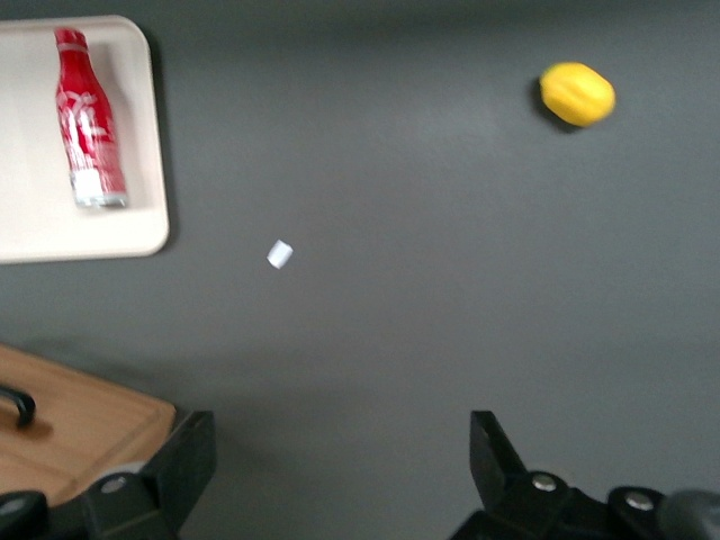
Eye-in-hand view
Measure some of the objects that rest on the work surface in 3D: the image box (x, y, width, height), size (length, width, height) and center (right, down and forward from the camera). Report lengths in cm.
- yellow lemon: [540, 62, 75, 65], [8.2, 5.5, 4.5], [23.9, -19.6, 48.5] cm

